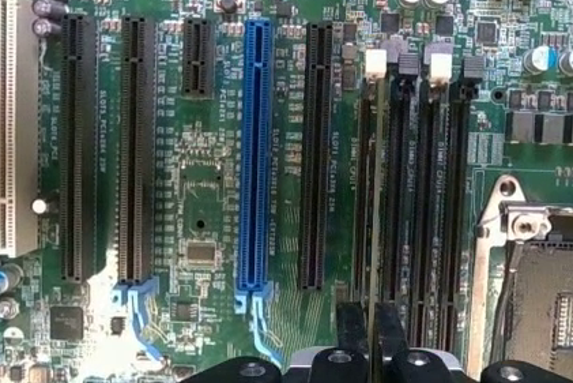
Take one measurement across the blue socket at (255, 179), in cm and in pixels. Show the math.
Actual span ≈ 9.1 cm
Edges: (252, 295), (260, 19)
Apparent span = √((260 − 252)² + (295 − 19)²) = 276 px
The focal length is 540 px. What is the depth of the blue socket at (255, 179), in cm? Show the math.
Depth = focal length × actual span / apparent span = 540 × 9.1 / 276 = 17.8 cm
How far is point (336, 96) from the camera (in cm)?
18.3
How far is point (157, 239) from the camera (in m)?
0.187
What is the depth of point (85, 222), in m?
0.179
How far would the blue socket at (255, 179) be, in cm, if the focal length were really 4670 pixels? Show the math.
Depth = focal length × actual span / apparent span = 4670 × 9.1 / 276 = 154.0 cm
